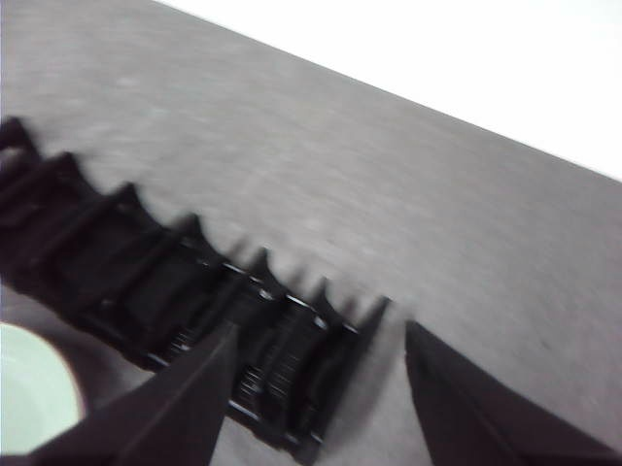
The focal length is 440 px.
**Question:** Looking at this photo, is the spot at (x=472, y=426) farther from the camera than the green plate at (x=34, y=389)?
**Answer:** no

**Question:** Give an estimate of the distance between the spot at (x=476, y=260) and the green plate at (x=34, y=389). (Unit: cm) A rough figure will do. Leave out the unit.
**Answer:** 42

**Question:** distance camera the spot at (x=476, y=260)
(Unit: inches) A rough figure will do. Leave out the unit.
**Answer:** 18

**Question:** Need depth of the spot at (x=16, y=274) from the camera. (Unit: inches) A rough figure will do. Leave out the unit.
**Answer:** 14

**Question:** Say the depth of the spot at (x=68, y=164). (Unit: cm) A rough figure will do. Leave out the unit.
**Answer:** 42

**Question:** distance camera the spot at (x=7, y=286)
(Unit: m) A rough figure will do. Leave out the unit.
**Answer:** 0.39

